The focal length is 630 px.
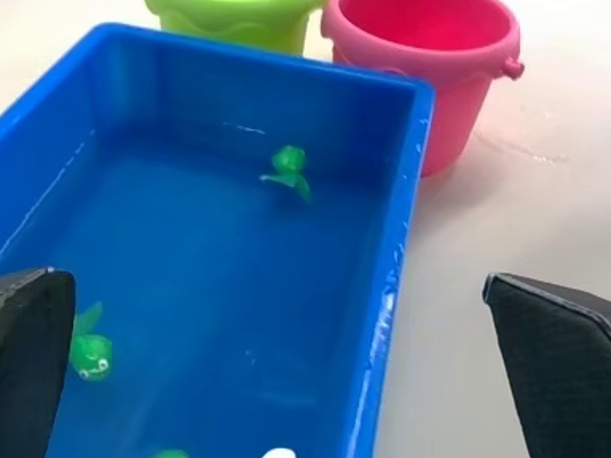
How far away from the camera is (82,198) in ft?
1.124

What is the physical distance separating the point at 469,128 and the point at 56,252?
0.816 feet

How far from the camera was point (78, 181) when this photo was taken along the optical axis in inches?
13.59

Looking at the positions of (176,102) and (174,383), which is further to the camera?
(176,102)

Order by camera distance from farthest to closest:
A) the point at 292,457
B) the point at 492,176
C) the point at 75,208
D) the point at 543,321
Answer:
the point at 492,176
the point at 75,208
the point at 292,457
the point at 543,321

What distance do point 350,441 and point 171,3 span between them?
287 millimetres

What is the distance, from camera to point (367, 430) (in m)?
0.183

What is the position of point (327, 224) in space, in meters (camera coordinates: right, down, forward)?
(0.011, -0.002, 0.346)

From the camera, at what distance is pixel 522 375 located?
0.094 meters

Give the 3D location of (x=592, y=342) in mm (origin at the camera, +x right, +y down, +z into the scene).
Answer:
(34, 13, 75)

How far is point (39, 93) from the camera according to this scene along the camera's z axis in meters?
0.300

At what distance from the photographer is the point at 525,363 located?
0.093 m

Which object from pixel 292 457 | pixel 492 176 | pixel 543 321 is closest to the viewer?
pixel 543 321

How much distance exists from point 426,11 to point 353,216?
161mm

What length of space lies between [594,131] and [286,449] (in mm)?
358

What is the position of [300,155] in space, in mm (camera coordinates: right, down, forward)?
(-4, -41, 360)

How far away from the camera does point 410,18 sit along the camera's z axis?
1.393 feet

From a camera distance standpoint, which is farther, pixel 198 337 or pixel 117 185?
pixel 117 185

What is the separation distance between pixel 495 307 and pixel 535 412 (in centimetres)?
1.9

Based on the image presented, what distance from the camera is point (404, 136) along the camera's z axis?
0.999ft

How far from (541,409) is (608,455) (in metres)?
0.016

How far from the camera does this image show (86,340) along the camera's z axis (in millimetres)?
249

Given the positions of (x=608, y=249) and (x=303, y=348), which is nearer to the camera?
(x=303, y=348)
